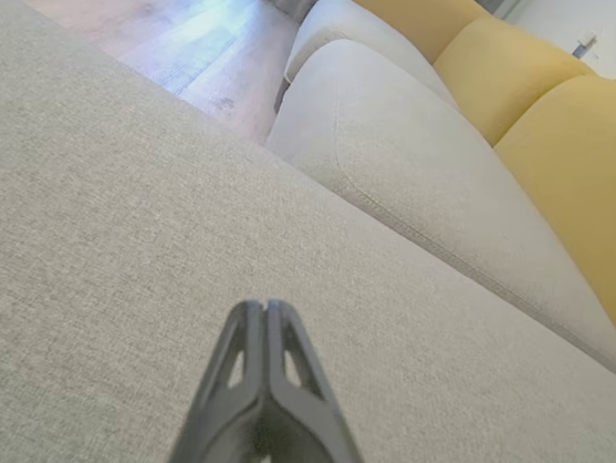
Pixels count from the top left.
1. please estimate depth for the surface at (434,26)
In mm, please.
2716 mm
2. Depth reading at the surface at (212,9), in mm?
2453 mm
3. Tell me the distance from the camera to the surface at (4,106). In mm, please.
267 mm
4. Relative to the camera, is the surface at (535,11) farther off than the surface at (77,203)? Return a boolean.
true
